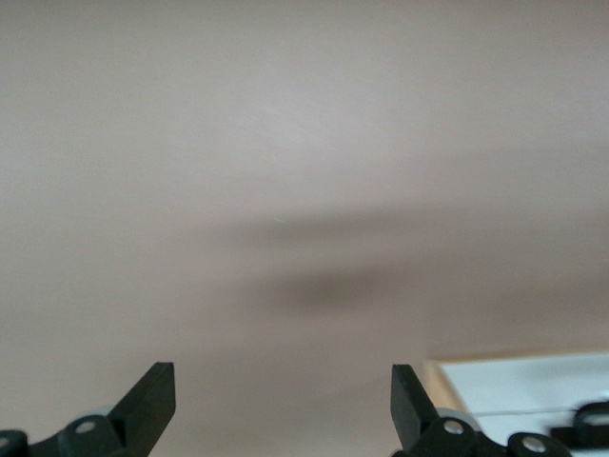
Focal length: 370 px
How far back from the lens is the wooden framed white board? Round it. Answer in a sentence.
That's 40 centimeters.
